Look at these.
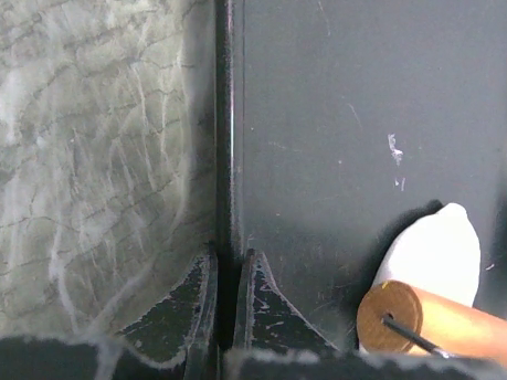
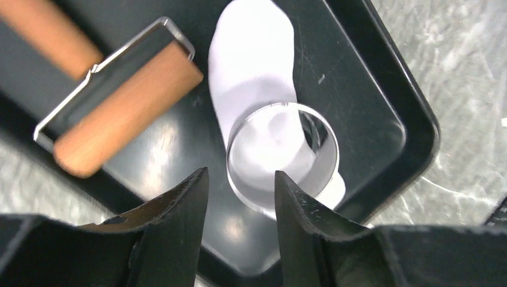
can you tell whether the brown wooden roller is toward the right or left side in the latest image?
Left.
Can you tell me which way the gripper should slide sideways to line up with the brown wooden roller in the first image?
Right.
